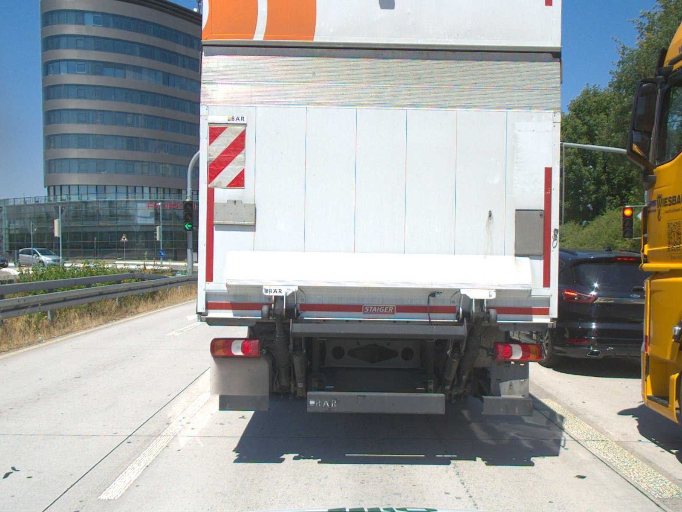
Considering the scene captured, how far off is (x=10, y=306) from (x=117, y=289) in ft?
17.6

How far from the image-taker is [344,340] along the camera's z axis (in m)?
5.21

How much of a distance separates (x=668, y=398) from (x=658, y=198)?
1583 mm

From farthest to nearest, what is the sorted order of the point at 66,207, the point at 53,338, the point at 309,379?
the point at 66,207
the point at 53,338
the point at 309,379

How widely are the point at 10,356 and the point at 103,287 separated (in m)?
5.80

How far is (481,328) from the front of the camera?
5508 mm

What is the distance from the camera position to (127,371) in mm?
8855

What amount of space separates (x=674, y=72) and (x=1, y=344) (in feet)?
32.6

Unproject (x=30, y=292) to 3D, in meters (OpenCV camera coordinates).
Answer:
(-5.81, 0.65, 12.95)

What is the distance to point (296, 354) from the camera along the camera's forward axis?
23.1ft

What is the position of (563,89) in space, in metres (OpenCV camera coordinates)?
(1.55, -1.10, 4.76)

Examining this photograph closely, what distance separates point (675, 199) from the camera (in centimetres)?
548

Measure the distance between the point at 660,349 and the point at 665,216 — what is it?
1.05m

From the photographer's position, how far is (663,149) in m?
5.79

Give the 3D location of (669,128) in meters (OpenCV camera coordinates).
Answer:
(2.77, -1.02, 5.76)

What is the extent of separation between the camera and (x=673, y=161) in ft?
18.2

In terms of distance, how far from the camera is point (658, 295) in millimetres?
5776

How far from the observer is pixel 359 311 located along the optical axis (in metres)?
4.79

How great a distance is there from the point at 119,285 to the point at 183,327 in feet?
12.1

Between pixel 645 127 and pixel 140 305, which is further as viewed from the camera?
pixel 140 305

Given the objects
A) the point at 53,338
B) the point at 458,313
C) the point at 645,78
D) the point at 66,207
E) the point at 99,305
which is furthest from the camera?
the point at 66,207

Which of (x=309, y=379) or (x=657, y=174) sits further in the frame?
(x=657, y=174)

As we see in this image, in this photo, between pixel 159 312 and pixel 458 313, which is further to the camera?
pixel 159 312
